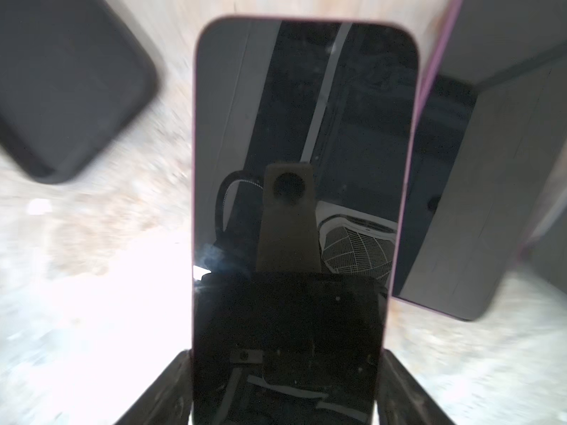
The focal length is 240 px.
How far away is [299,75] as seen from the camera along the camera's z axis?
8.0 cm

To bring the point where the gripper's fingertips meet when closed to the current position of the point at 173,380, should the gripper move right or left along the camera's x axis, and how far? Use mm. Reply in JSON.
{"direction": "left", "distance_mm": 32}

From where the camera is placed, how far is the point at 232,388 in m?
0.087

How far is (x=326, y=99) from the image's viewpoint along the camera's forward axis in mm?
81

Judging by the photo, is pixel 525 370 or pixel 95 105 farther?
pixel 525 370

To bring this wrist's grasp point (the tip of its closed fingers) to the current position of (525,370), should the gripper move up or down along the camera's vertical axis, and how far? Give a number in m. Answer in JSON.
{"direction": "down", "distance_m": 0.026}

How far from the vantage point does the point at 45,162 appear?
11.1 centimetres

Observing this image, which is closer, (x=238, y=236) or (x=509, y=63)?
(x=238, y=236)

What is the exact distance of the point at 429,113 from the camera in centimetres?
11.0

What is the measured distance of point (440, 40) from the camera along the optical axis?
0.381 feet

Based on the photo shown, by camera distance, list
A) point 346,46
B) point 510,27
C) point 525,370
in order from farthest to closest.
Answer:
1. point 525,370
2. point 510,27
3. point 346,46

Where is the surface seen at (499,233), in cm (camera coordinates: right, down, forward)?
(10.3, 1.0, 11.6)

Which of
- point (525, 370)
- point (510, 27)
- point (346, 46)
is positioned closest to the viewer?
point (346, 46)

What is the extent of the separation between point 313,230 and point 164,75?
3.74 inches

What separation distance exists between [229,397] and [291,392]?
2.4 cm

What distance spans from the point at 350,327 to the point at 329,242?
3.1 cm

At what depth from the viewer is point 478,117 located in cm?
11.1

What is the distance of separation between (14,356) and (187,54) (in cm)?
16.9

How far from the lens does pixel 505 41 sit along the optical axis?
0.355 ft

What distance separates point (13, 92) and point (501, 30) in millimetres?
213

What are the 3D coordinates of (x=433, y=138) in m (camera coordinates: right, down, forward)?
(0.067, -0.030, 0.111)

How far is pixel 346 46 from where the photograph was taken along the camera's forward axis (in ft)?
0.261

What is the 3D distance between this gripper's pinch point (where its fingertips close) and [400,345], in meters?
0.077

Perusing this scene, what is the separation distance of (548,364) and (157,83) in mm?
248

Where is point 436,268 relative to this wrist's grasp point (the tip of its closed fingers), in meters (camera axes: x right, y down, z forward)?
(0.078, -0.031, 0.026)

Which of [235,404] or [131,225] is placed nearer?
[235,404]

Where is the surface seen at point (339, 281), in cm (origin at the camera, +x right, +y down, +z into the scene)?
(2.0, 2.4, 8.6)
